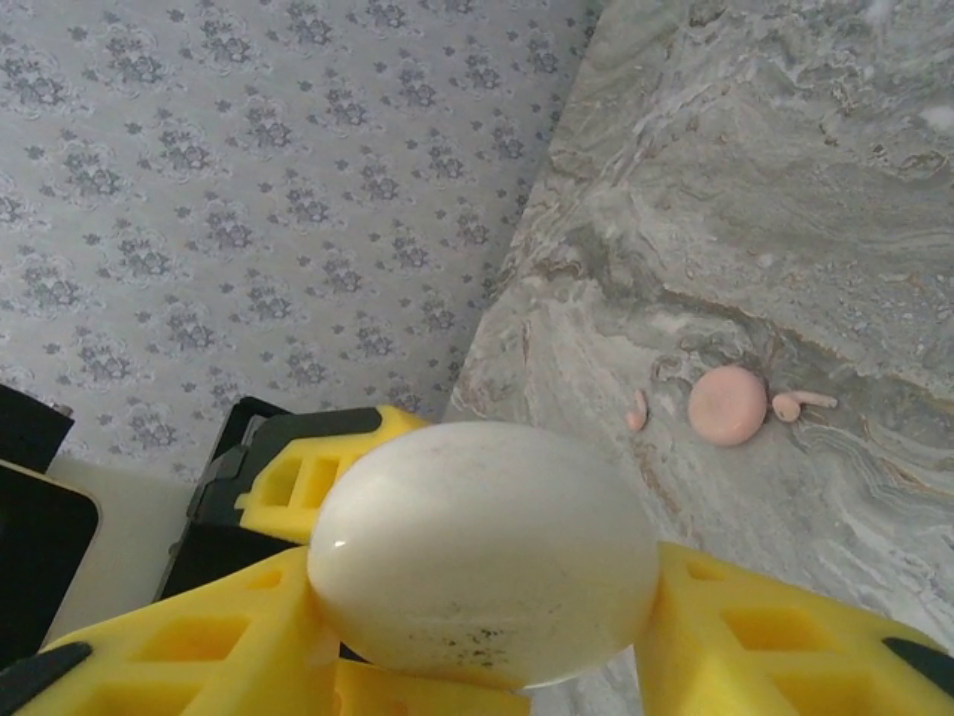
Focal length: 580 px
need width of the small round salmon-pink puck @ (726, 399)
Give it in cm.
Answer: 4.7 cm
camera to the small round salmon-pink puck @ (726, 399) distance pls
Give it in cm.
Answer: 35.2 cm
